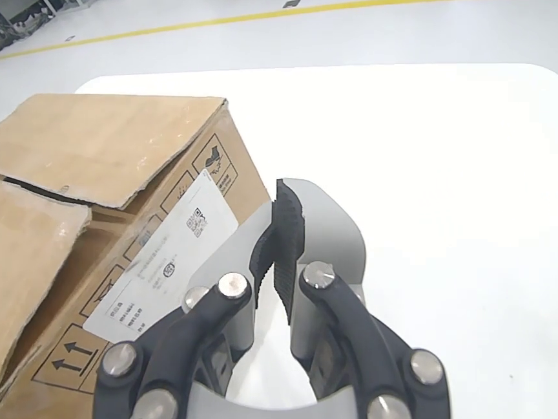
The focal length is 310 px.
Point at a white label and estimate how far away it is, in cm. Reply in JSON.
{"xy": [149, 290], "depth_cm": 21.2}
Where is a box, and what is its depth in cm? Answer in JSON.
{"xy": [5, 245], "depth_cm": 19.6}
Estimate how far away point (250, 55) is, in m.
1.927
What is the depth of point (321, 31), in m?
1.882
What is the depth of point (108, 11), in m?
3.546
